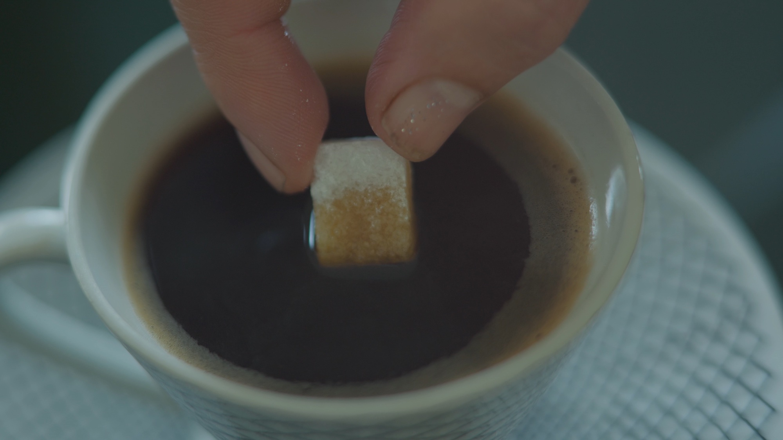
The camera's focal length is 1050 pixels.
Give your best guess for how wide the brown sugar cube at [361, 204] is. Report lengths in cm.
Answer:
1.5 cm
how far the mug rim at [338, 404] from the brown sugar cube at [361, 204]
Report lengths in cm.
Answer:
4.0 cm
Do you know how wide the mug rim at [338, 404] is (cm)?
Answer:
6.7 cm
Which is closer: the mug rim at [338, 404], the brown sugar cube at [361, 204]?
Answer:
The mug rim
